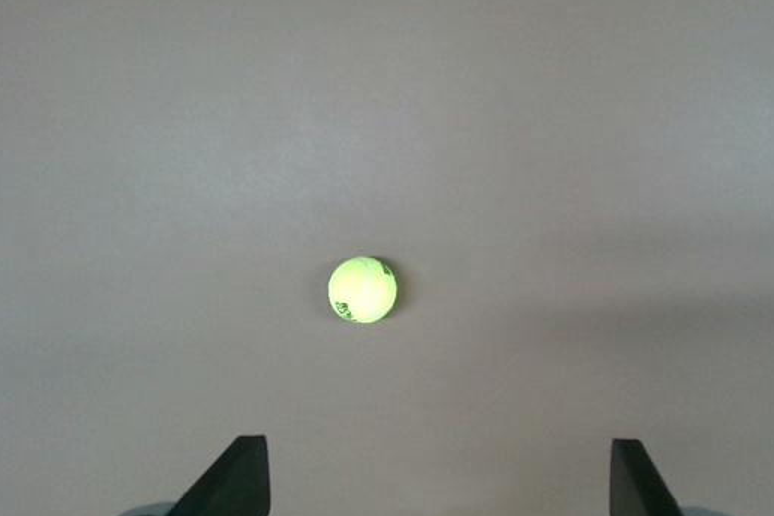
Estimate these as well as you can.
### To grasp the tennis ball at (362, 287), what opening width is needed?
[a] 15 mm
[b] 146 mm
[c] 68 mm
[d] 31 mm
[c] 68 mm

